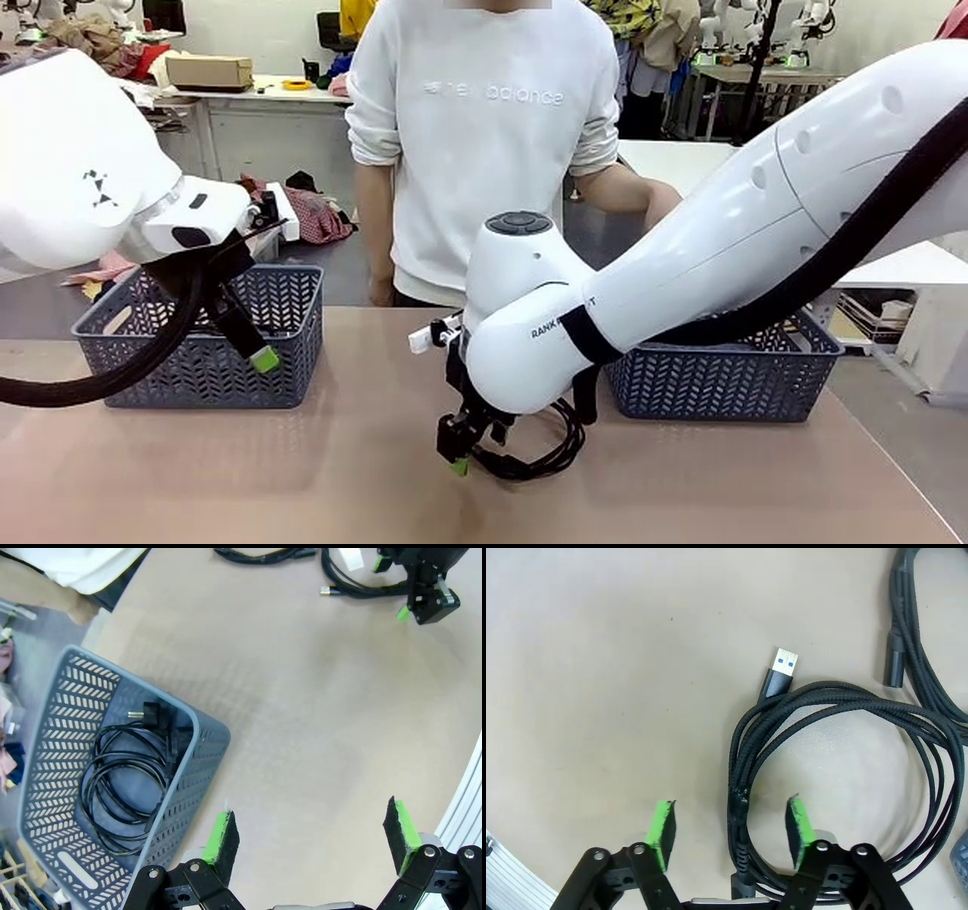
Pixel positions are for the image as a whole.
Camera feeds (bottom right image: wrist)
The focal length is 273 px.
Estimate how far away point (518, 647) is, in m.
0.14
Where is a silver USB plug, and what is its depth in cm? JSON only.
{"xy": [785, 666], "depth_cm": 14.1}
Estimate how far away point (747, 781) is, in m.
0.15
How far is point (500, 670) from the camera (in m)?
0.14
